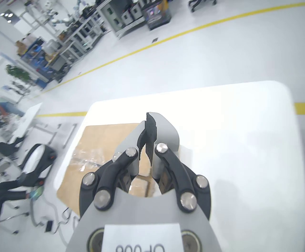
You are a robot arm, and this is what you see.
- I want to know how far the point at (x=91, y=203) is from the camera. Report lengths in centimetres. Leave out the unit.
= 5.5
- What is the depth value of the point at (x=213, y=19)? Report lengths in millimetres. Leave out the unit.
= 1634
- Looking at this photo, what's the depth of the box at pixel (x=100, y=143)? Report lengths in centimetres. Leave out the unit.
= 32.6
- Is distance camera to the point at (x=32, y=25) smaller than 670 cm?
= Yes
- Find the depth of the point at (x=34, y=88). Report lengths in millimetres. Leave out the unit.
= 4530
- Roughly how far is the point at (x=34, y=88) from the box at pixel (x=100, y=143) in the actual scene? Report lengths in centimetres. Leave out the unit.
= 641.0
